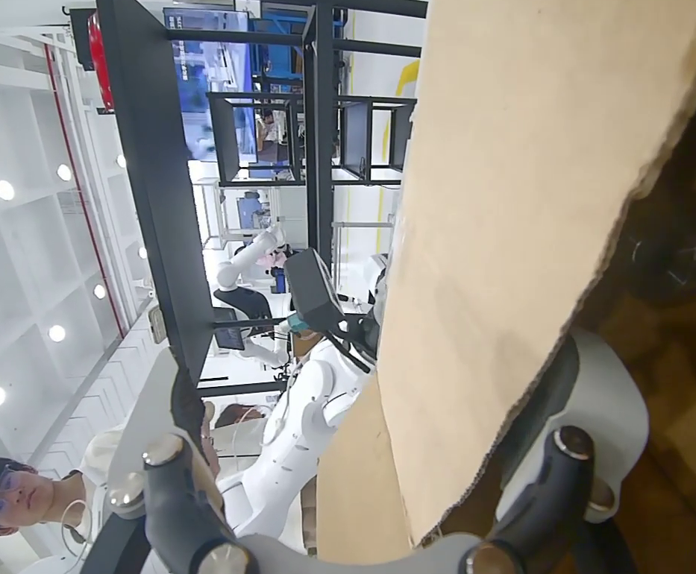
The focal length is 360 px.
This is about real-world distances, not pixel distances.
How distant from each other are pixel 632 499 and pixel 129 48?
0.822m

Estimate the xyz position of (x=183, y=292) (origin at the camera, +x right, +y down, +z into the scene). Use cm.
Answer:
(-34.5, 2.0, 78.2)

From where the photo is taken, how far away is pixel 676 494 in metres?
0.177

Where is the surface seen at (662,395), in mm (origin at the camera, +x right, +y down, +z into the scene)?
(186, 65, 192)

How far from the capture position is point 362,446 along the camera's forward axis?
0.814 ft

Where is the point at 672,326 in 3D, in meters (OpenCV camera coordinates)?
(0.186, 0.023, 0.187)

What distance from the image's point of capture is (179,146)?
817 mm

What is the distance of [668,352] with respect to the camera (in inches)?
7.45

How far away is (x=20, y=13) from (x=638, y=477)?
4.501 m

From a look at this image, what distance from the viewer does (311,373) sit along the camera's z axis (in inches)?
17.42

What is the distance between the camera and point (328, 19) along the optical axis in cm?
62.2

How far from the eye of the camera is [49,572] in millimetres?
481

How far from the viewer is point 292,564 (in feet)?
0.191

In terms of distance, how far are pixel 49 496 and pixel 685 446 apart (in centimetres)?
130.7

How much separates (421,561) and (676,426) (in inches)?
8.67

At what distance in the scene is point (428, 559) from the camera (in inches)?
2.23
